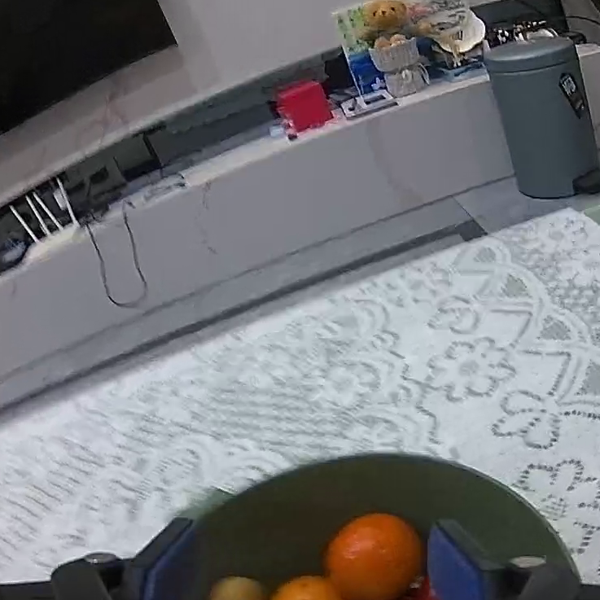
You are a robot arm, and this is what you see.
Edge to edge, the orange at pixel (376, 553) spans four centimetres.
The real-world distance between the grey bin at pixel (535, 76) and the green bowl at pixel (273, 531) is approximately one hundred forty-one centimetres.
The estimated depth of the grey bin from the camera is one hundred twenty-nine centimetres.
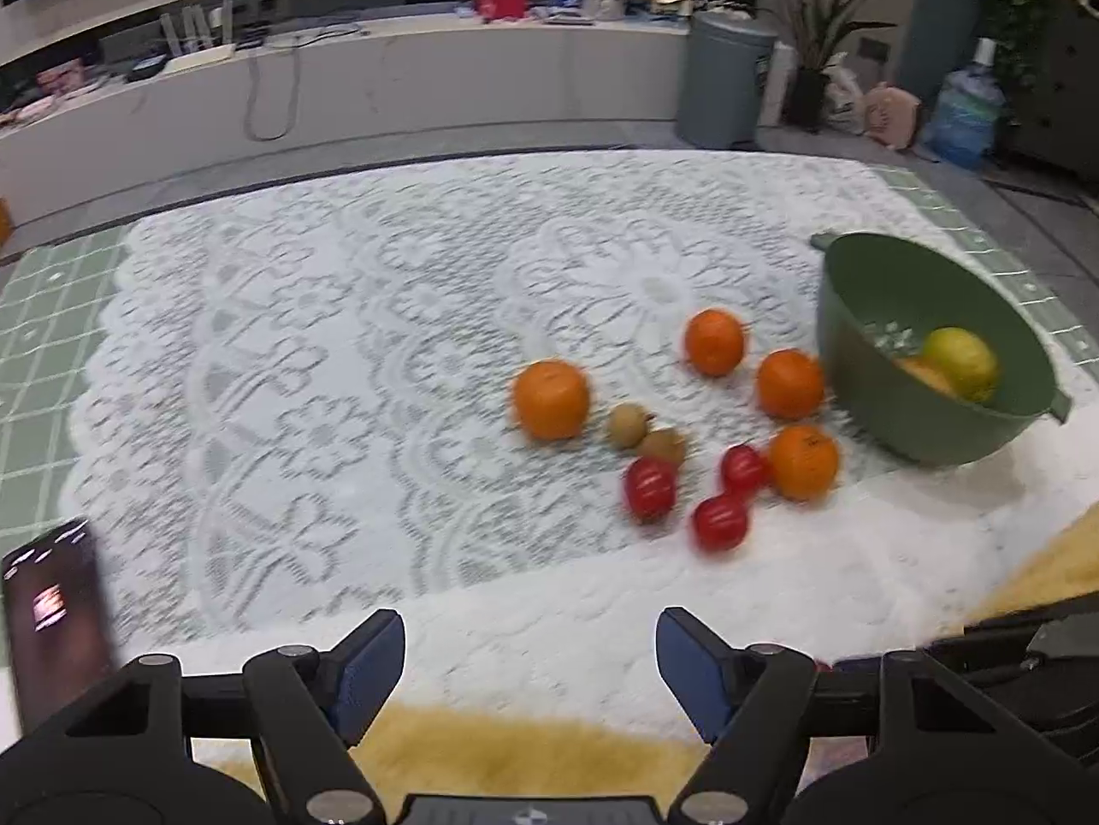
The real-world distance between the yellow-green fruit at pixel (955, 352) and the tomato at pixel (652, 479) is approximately twenty-six centimetres.
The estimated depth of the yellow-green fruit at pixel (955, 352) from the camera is thirty-seven centimetres.
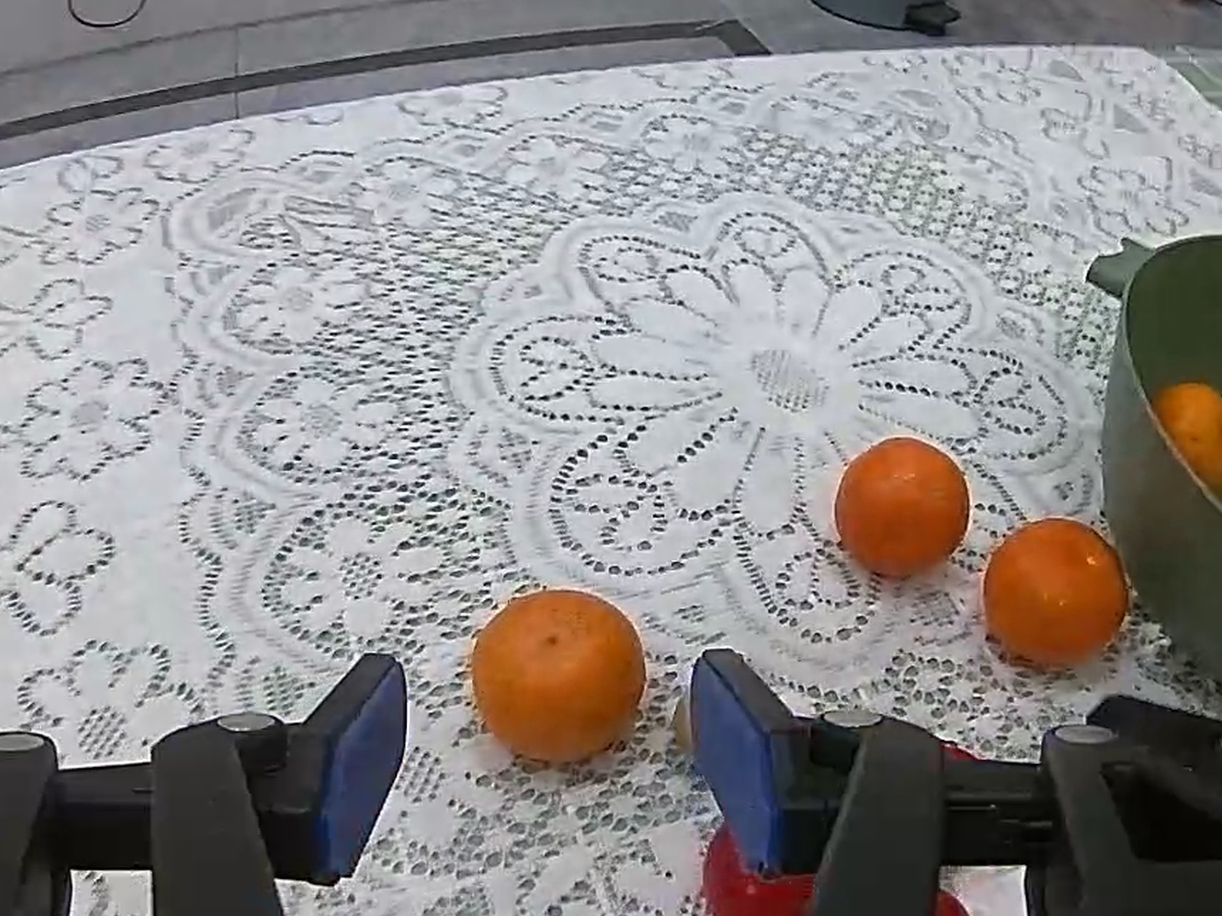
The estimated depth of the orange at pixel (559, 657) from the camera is twenty-seven centimetres.
